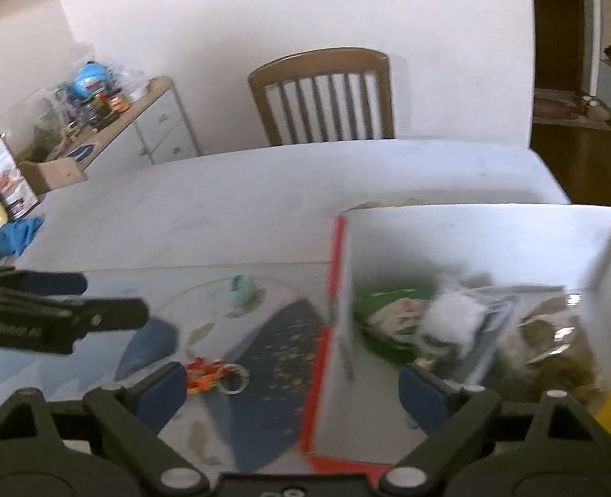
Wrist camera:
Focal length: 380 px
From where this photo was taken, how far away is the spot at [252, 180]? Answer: 621 millimeters
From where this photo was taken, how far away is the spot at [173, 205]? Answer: 625 millimeters
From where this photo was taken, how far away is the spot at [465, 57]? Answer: 1085 millimeters
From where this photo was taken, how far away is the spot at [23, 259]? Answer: 645 millimeters
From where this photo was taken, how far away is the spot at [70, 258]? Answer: 591 millimeters
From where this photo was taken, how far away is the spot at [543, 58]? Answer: 2204 millimeters
